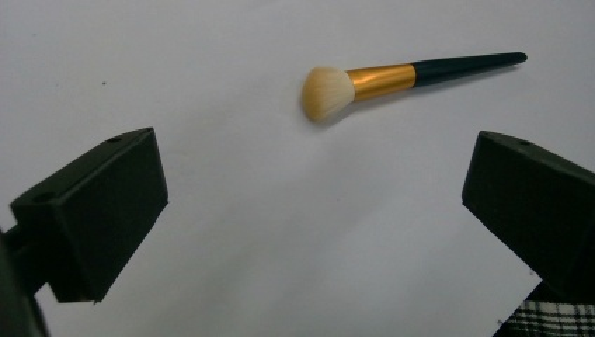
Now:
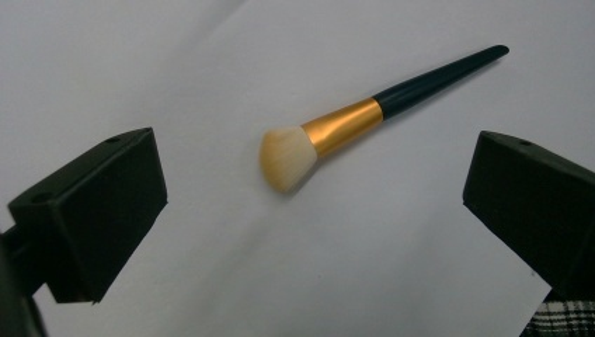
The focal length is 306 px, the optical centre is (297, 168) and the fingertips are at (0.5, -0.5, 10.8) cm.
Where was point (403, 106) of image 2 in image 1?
[433, 77]
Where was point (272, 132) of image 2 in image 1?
[320, 66]
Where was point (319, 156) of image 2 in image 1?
[356, 96]
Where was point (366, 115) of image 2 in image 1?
[401, 75]
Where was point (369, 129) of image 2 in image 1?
[402, 89]
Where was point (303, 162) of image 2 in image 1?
[342, 95]
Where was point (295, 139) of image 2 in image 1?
[339, 75]
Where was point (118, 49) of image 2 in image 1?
out of view
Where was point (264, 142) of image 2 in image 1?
[311, 73]
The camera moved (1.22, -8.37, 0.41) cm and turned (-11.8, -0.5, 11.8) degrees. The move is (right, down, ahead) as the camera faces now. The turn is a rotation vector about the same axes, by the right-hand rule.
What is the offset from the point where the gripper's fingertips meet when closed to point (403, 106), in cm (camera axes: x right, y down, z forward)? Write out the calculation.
Match in image 1: (433, 77)
Lens distortion: small
Corrected for the turn = (433, 77) rotated by (11.8, 0.5, -11.8) degrees = (419, -28)
Parallax in y = -28 - 106 = -134 px
Pixels from centre = -28 - 168 = -196 px
Depth = (focal length * move down - pixels from centre * move ahead) / parallax = (306 * (-8.37) - (-196) * 0.41) / (-134) = (-2561.22 - (-80.36)) / (-134) = -2480.86 / (-134) = 18.5 cm
Right of the camera = (x - centre x) * depth / focal length = (403 - 297) * 18.5 / 306 = 6.4 cm
Down from the camera = (y - centre y) * depth / focal length = (106 - 168) * 18.5 / 306 = -3.7 cm
Offset = (right, down, depth) - fingertips = (6.4, -3.7, 18.5) - (0.5, -0.5, 10.8) = (5.9, -3.2, 7.7) cm
Between the fingers? no
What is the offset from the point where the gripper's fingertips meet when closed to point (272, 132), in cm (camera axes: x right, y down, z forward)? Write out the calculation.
Match in image 1: (320, 66)
Lens distortion: small
Corrected for the turn = (320, 66) rotated by (11.8, 0.5, -11.8) degrees = (295, -13)
Parallax in y = -13 - 132 = -145 px
Pixels from centre = -13 - 168 = -181 px
Depth = (focal length * move down - pixels from centre * move ahead) / parallax = (306 * (-8.37) - (-181) * 0.41) / (-145) = (-2561.22 - (-74.21)) / (-145) = -2487.01 / (-145) = 17.2 cm
Right of the camera = (x - centre x) * depth / focal length = (272 - 297) * 17.2 / 306 = -1.4 cm
Down from the camera = (y - centre y) * depth / focal length = (132 - 168) * 17.2 / 306 = -2.0 cm
Offset = (right, down, depth) - fingertips = (-1.4, -2.0, 17.2) - (0.5, -0.5, 10.8) = (-1.9, -1.5, 6.4) cm
Between the fingers? no
